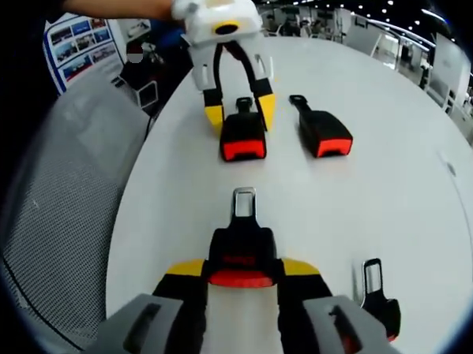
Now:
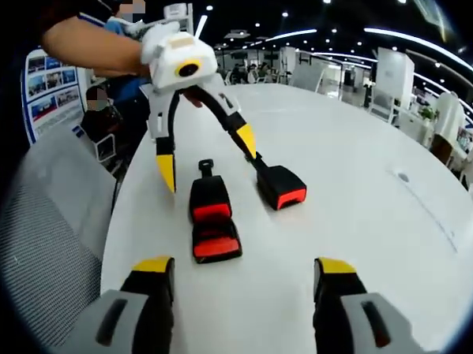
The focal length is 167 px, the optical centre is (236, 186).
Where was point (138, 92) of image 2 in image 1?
[181, 40]
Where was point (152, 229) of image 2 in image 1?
[179, 162]
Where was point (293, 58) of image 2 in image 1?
[348, 21]
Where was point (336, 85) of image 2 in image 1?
[393, 58]
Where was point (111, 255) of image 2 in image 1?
[134, 187]
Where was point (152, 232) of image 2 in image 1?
[179, 165]
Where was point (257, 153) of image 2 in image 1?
[303, 97]
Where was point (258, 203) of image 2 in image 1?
[297, 146]
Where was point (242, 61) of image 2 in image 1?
[294, 17]
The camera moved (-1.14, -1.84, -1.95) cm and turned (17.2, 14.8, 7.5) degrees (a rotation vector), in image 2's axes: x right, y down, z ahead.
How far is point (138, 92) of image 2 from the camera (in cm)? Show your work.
In image 1: (181, 40)
Lens distortion: too large to triangulate
Estimated depth ≈ 77.8 cm
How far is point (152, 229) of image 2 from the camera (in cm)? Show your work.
In image 1: (179, 162)
Lens distortion: too large to triangulate
Estimated depth ≈ 20.3 cm
